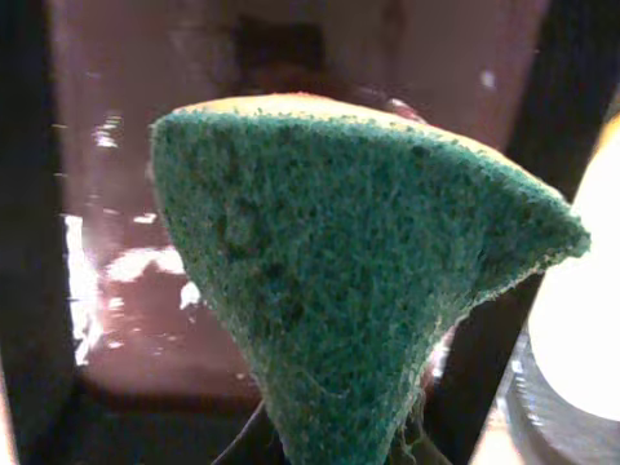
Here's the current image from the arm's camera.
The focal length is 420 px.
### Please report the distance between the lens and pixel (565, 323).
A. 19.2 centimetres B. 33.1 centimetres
A. 19.2 centimetres

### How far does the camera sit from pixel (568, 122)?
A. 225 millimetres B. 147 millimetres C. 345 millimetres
B. 147 millimetres

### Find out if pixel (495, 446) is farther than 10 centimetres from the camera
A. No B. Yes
B. Yes

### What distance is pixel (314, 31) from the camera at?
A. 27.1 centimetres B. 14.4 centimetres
B. 14.4 centimetres

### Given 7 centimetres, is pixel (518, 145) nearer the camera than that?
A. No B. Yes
A. No

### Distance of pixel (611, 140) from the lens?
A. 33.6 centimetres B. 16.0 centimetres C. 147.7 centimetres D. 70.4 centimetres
B. 16.0 centimetres

